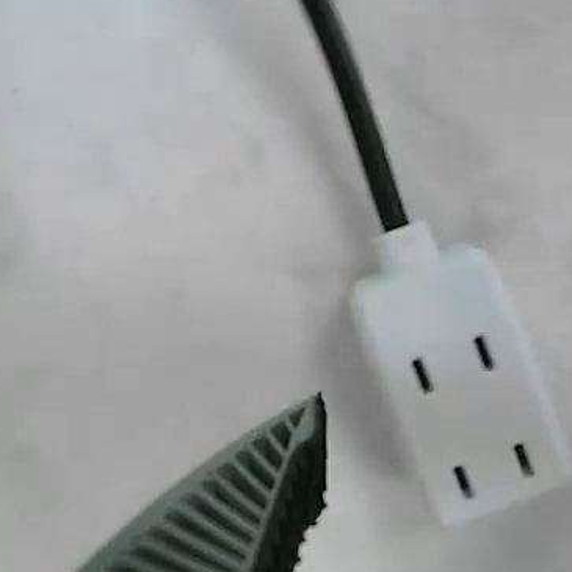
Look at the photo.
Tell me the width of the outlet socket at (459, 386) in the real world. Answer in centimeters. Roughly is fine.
3
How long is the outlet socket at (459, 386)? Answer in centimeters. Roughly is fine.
6
